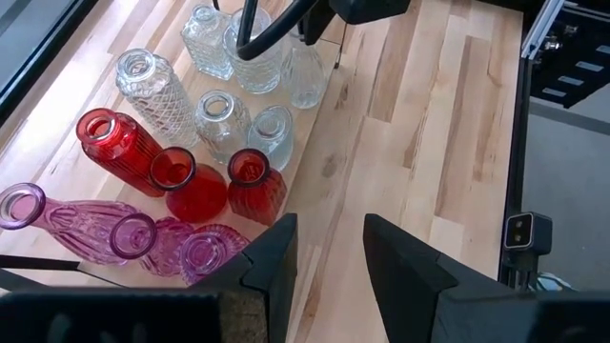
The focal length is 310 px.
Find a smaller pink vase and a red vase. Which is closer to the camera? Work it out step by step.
Smaller pink vase: at (216, 242), depth ≈ 24.8 cm
Red vase: at (193, 184), depth ≈ 30.5 cm
Depths: 24.8 < 30.5
Closer: smaller pink vase
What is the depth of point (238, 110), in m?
0.319
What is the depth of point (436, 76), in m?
0.504
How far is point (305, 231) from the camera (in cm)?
41.0
